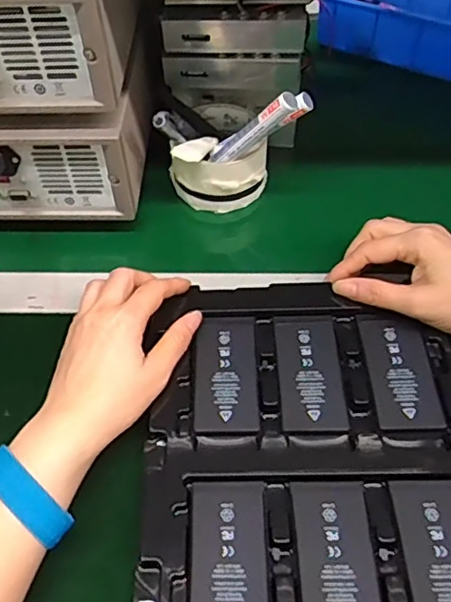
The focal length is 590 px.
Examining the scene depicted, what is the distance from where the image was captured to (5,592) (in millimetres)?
307

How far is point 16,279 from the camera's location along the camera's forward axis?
469 millimetres

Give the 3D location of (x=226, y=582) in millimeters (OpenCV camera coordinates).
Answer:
(0, 154, 336)

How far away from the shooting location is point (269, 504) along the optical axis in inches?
14.21

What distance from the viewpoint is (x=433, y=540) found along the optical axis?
0.349 m

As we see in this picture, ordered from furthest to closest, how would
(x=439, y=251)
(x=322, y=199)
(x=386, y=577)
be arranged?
(x=322, y=199) > (x=439, y=251) > (x=386, y=577)

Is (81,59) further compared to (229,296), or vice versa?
(229,296)

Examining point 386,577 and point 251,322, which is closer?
point 386,577

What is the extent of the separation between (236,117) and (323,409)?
0.273 meters

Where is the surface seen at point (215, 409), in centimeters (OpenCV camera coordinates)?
(-0.7, 7.1, 39.5)

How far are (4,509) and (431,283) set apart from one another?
0.981 ft

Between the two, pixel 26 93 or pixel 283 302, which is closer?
pixel 26 93

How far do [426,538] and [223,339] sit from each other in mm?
173

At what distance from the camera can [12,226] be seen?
493 millimetres

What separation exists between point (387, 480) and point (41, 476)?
0.204 m

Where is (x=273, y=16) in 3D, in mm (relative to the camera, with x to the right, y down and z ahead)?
(39, -232, 467)

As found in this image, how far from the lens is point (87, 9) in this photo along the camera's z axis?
0.341 meters

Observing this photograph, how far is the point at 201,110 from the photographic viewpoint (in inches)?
20.50

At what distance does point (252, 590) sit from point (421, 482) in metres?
0.119

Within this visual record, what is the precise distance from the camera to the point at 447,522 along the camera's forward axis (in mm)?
353

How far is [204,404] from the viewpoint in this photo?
39.8 centimetres

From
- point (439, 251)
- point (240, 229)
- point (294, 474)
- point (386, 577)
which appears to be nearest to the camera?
point (386, 577)

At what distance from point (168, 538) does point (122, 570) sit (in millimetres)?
33
